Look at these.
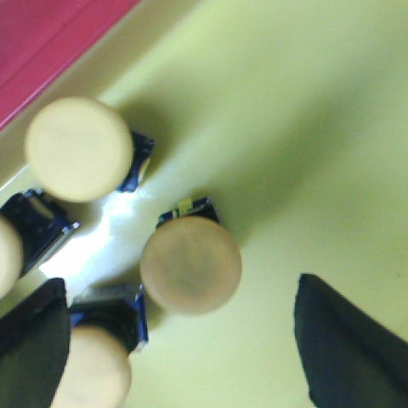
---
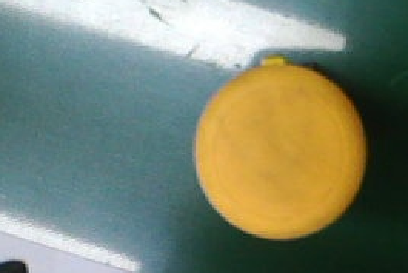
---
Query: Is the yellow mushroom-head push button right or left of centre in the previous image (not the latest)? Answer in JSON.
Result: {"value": "left"}
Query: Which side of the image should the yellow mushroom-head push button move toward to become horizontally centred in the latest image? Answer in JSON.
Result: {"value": "left"}
